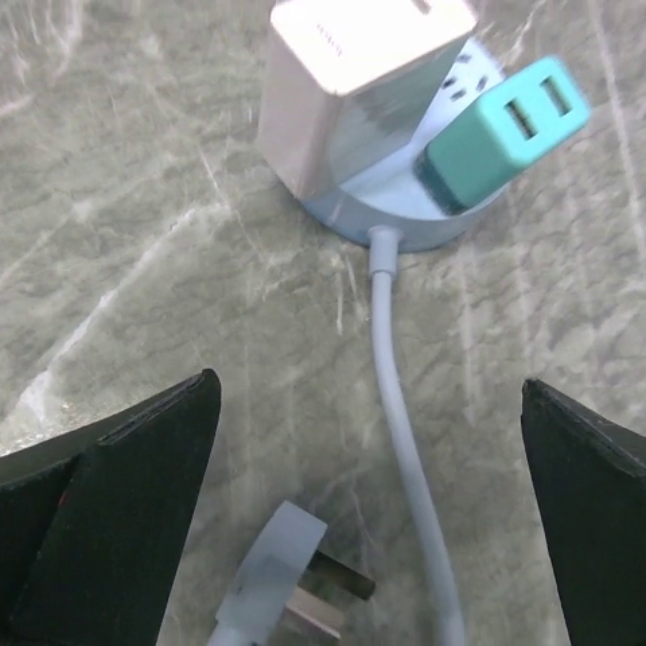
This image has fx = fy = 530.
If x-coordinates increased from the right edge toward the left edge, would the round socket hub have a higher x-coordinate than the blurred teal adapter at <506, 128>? yes
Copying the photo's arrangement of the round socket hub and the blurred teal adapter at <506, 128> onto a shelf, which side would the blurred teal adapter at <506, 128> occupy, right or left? right
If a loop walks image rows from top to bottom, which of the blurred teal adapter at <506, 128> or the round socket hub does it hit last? the round socket hub
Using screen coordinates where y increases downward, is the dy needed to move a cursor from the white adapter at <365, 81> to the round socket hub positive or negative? positive
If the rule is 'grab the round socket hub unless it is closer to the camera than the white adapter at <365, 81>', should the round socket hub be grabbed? yes
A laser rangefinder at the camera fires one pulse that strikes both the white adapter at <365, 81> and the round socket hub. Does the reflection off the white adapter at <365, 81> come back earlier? yes
